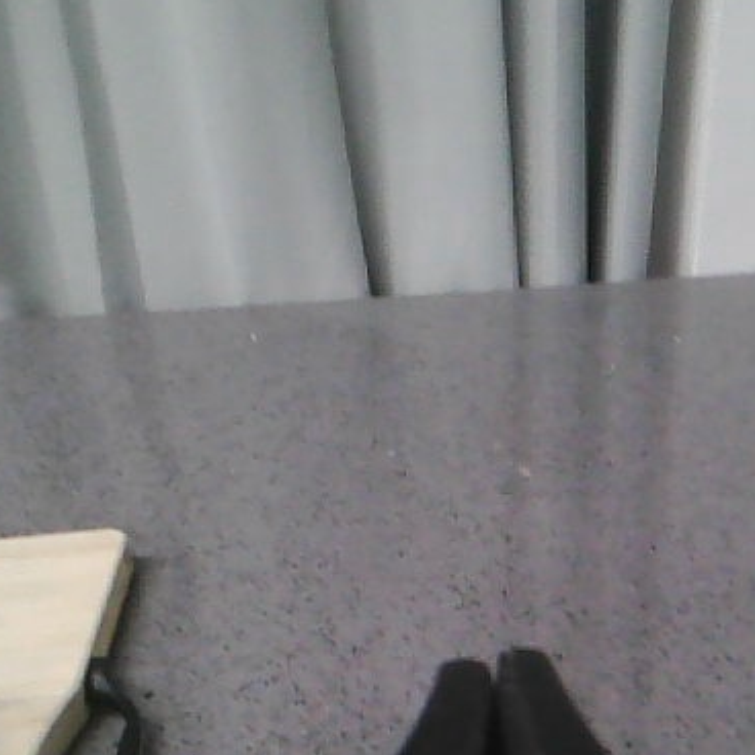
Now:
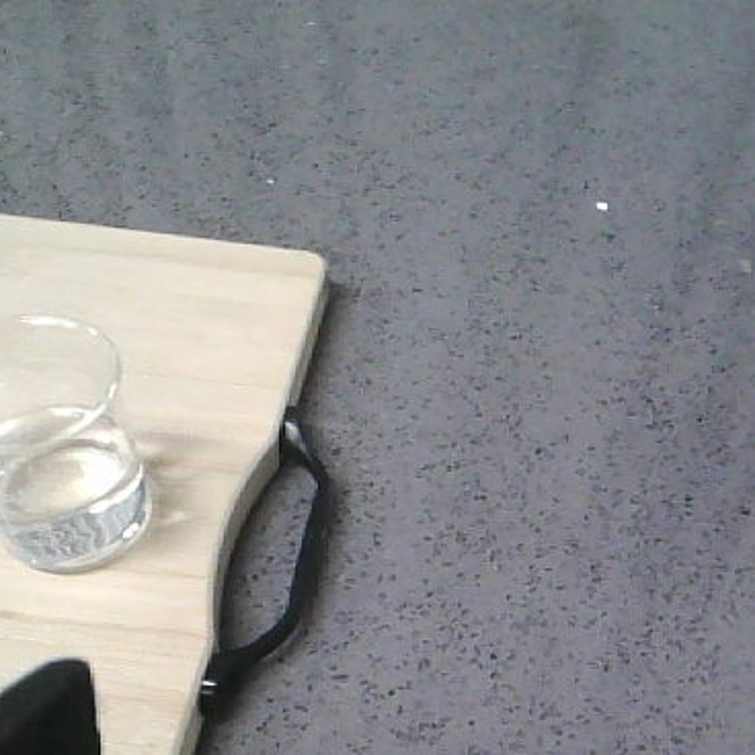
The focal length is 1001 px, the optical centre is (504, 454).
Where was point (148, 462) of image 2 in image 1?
out of view
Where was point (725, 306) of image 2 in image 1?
[513, 505]
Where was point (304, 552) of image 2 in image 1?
out of view
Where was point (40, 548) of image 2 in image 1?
out of view
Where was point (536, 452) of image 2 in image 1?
[352, 651]
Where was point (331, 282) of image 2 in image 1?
[136, 555]
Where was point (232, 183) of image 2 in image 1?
[36, 500]
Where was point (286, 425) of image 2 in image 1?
[91, 676]
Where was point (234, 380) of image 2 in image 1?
[36, 645]
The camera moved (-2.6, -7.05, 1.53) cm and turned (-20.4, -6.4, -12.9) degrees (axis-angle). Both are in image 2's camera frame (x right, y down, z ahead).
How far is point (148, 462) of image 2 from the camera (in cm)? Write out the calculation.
Match in image 1: out of view, so can't triangulate
Depth by eye ≈ 32.4 cm
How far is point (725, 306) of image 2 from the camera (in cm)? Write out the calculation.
Match in image 1: (513, 505)
Lens distortion: small
With the camera's turn undone = (513, 505) rotated by (20.4, 6.4, 12.9) degrees = (658, 155)
Parallax in y = 155 - 306 = -151 px
Pixels from centre = 155 - 454 = -299 px
Depth = (focal length · move down - pixels from centre · move ahead) / parallax = (1001 · (-7.05) - (-299) · 1.53) / (-151) = (-7057.05 - (-457.47)) / (-151) = -6599.58 / (-151) = 43.7 cm
